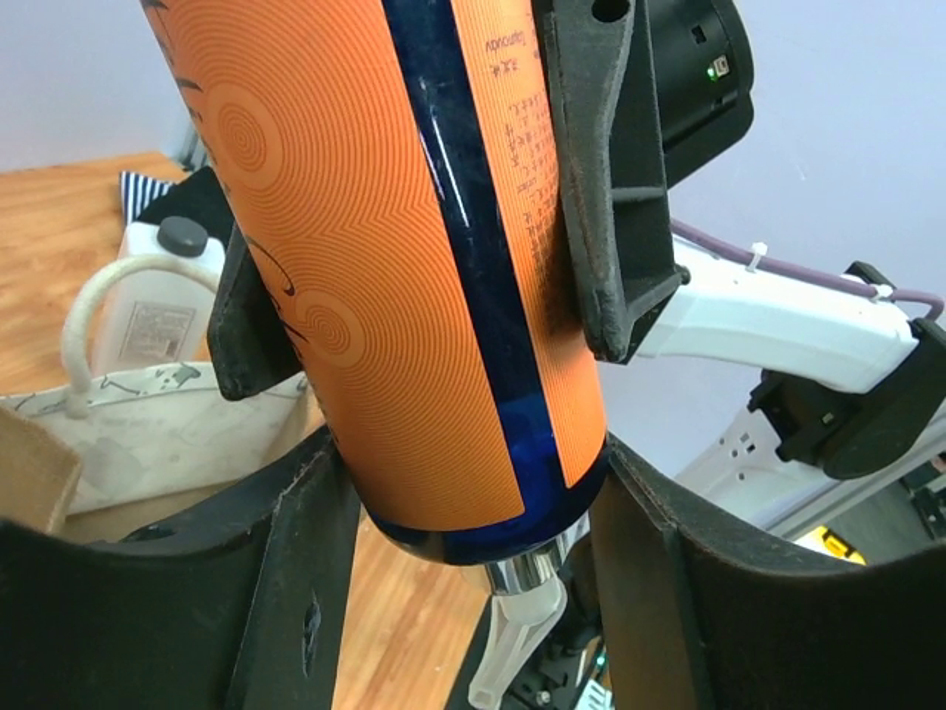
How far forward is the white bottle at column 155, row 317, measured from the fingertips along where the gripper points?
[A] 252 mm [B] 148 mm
[A]
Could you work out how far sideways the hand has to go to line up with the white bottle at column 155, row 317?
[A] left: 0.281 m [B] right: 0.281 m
[A]
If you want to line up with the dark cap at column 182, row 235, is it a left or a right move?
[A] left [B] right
[A]
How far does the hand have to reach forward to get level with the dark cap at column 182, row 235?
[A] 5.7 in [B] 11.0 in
[B]
